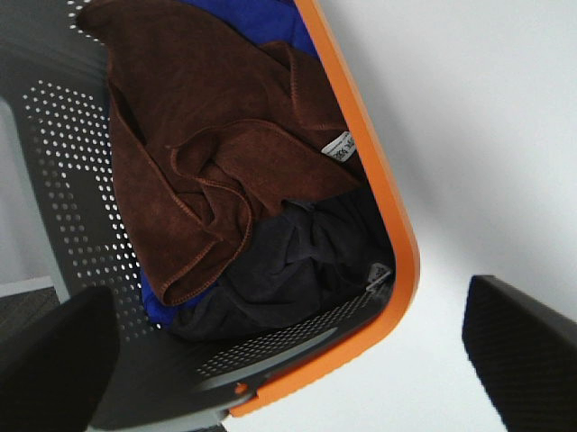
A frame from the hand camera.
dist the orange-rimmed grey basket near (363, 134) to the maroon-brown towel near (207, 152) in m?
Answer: 0.178
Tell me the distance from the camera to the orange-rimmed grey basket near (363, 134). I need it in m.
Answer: 0.233
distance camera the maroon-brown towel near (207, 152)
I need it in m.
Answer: 0.376
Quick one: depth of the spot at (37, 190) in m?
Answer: 0.365
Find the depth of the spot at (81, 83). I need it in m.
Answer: 0.463
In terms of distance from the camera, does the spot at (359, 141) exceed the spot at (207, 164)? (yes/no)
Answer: No
